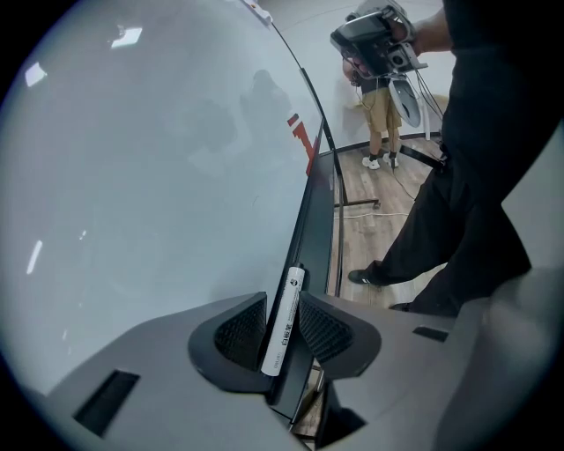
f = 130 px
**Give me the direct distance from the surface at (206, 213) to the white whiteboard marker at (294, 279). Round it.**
Estimated: 10 cm.

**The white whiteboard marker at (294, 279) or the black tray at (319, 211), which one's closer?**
Should be the white whiteboard marker.

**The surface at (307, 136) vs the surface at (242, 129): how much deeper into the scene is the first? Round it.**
The surface at (307, 136) is farther by 17 cm.

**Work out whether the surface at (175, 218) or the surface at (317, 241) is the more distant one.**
The surface at (317, 241) is farther.

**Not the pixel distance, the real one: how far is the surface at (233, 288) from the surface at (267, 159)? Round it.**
Best guess: 13 cm.

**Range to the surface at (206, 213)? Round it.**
Depth: 8 cm.

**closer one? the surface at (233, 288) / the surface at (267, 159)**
The surface at (233, 288).

